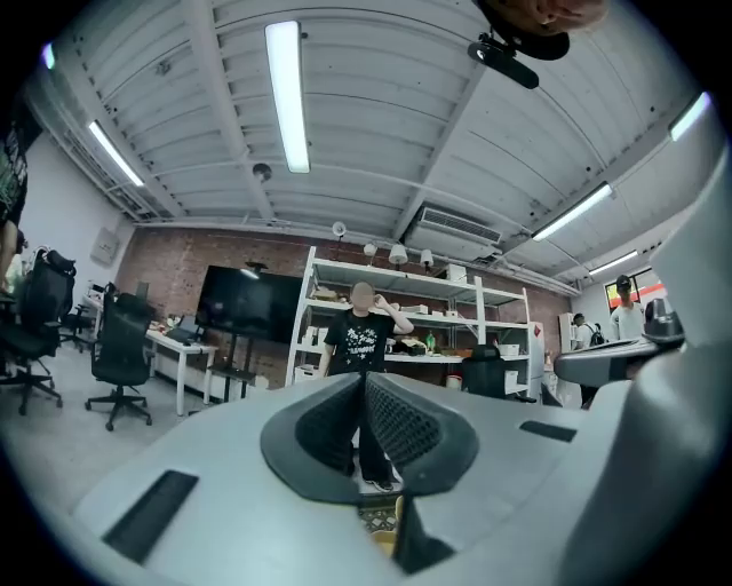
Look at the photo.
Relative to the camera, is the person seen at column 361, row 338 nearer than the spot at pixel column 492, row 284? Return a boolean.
true

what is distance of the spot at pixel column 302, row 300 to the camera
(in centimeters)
149.4

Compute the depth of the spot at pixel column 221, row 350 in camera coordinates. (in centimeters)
175.7

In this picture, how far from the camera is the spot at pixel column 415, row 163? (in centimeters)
147.6

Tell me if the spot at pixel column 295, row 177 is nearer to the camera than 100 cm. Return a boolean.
false

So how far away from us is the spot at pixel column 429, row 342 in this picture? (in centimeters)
178.6

